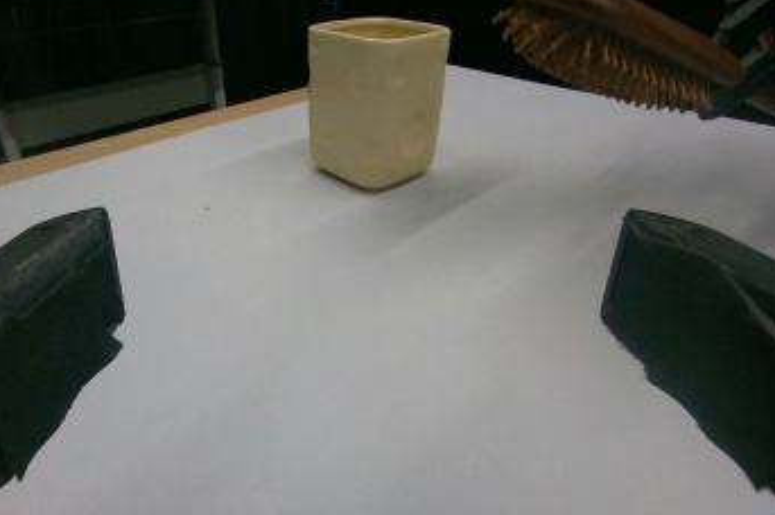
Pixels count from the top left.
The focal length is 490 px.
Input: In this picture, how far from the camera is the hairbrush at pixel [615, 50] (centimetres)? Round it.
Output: about 24 centimetres
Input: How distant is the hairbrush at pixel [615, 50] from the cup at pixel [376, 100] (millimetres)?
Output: about 143 millimetres
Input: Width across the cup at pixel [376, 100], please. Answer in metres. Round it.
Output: about 0.10 metres
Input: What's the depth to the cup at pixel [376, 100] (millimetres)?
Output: about 331 millimetres
